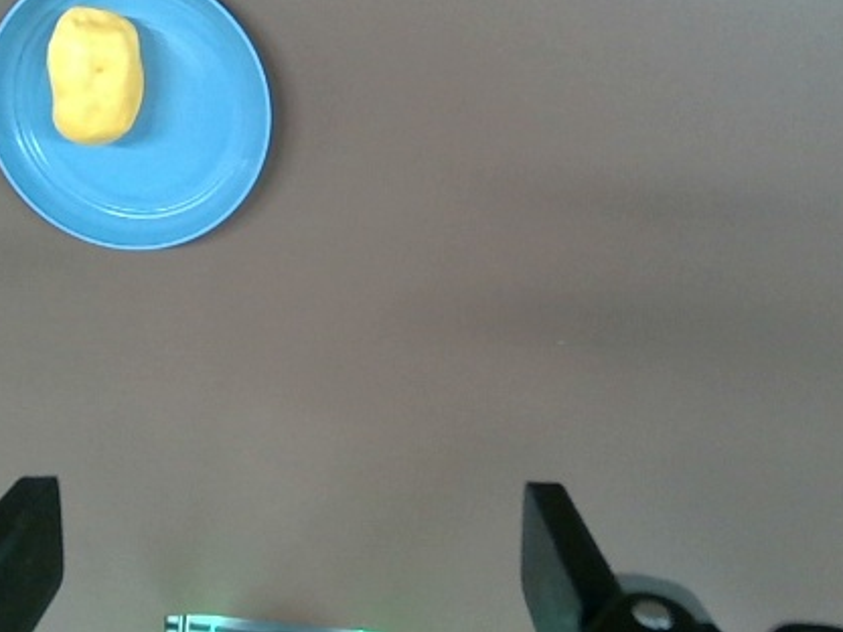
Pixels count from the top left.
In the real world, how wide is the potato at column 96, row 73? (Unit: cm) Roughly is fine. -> 6 cm
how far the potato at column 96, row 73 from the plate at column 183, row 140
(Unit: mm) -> 83 mm
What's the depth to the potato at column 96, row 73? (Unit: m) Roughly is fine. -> 0.50 m
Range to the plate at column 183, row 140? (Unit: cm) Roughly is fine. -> 56 cm
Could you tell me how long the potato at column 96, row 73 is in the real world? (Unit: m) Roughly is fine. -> 0.09 m
